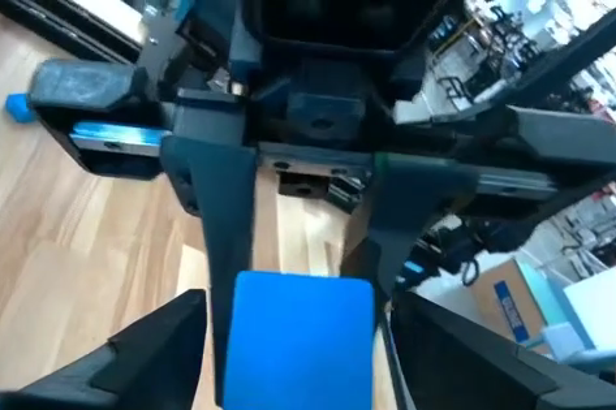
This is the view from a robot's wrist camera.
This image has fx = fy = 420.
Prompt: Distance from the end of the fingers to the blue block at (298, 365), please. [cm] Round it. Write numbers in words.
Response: two centimetres

